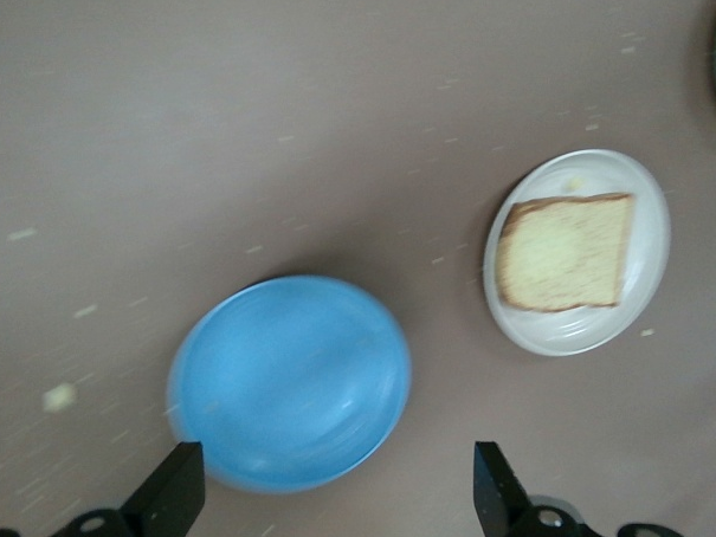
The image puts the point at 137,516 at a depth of 0.113 metres.
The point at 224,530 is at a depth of 0.435 metres.
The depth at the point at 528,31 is 0.399 metres.
